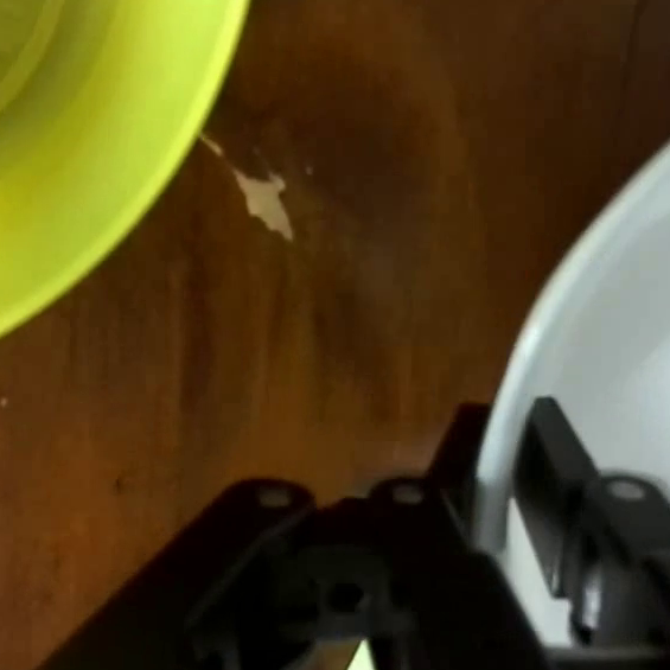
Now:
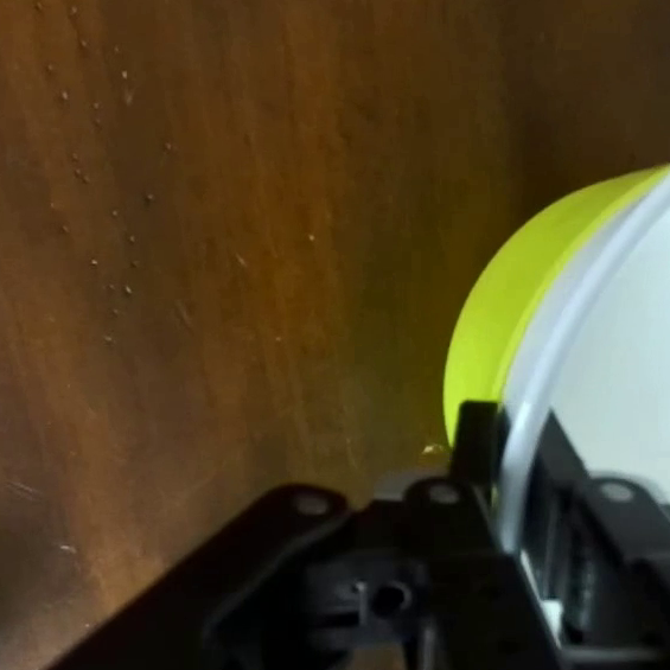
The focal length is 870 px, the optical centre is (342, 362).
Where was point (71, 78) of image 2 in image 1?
out of view
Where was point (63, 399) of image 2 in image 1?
out of view
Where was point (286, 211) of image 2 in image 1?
out of view
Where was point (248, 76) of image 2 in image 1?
out of view
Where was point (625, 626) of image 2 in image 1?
on the gripper
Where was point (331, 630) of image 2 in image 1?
on the gripper
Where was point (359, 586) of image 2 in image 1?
on the gripper
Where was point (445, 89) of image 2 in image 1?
out of view
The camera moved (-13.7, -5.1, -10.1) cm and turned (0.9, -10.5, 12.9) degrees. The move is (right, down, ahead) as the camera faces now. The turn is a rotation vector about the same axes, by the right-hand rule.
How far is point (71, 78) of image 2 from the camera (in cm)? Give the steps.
Match in image 1: out of view, so can't triangulate
Depth by eye ≈ 19.2 cm
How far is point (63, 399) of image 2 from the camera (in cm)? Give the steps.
Match in image 1: out of view, so can't triangulate
Depth by eye ≈ 20.9 cm
